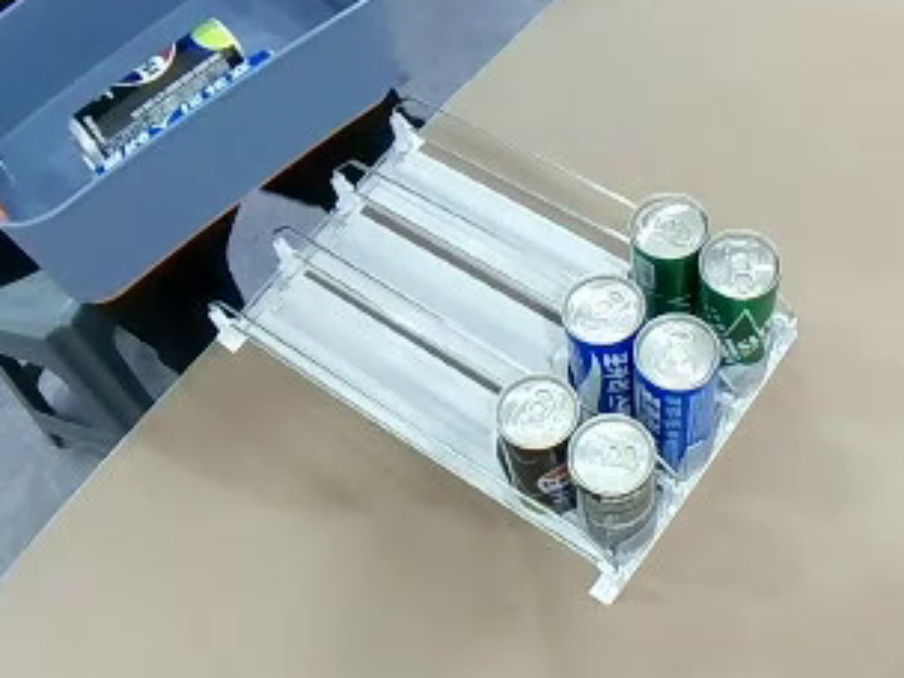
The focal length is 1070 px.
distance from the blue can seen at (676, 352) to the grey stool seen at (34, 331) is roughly 1152mm
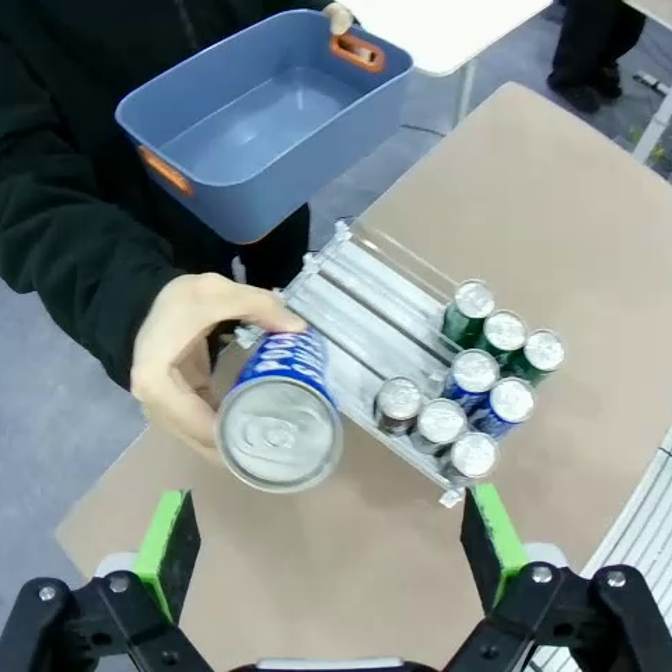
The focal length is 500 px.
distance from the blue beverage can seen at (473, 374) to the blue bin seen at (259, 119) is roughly 387mm
